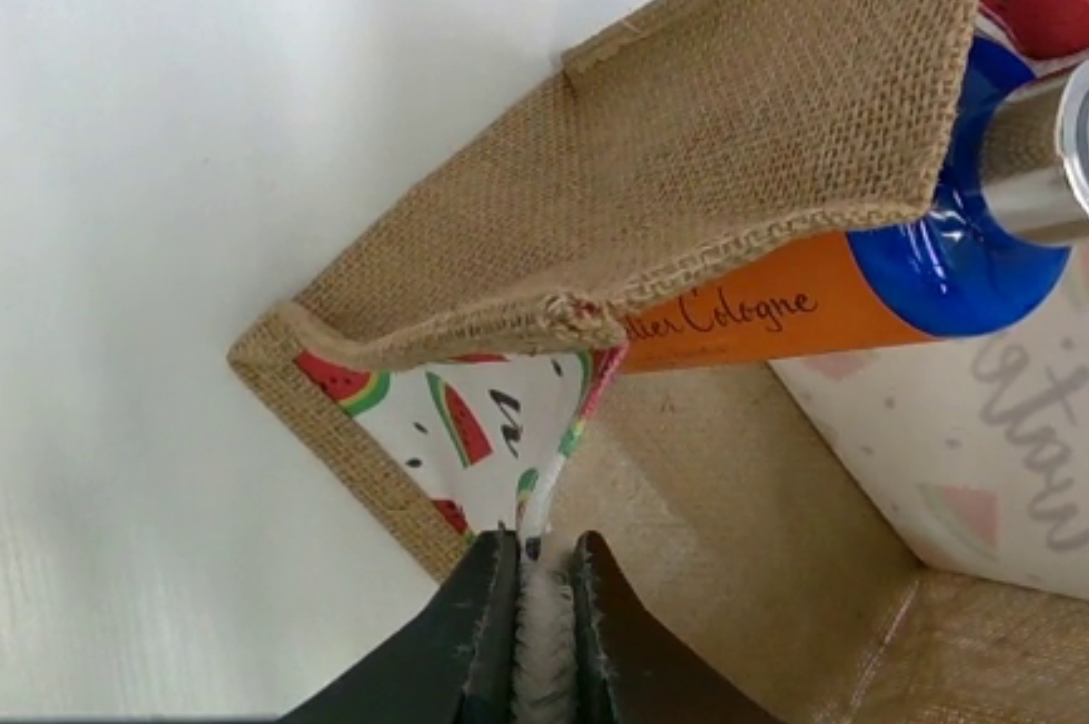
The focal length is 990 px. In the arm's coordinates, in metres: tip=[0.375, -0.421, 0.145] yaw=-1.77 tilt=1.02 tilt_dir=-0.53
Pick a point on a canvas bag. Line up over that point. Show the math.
Canvas bag: at (685, 147)
Going straight down, the gripper lands at: (321, 532)
Gap right in the image ≈ 0.046 m
Gap up in the image ≈ 0.080 m
Image right, in the arm's axes = (cos(yaw), sin(yaw)) = (cos(-1.77), sin(-1.77)) = (-0.198, -0.980)
Image up, in the arm's axes = (-sin(yaw), cos(yaw)) = (0.980, -0.198)
Move = gap right · image right + gap up · image up = 0.046 · (-0.198, -0.980) + 0.080 · (0.980, -0.198) = (0.069, -0.061) m
Target = tip + move = (0.375, -0.421) + (0.069, -0.061) = (0.444, -0.482) m
Distance to move = √(0.069² + (-0.061)²) = 0.092 m
Lined up already (within 0.02 m)? 0.092 ≥ 0.02, so no
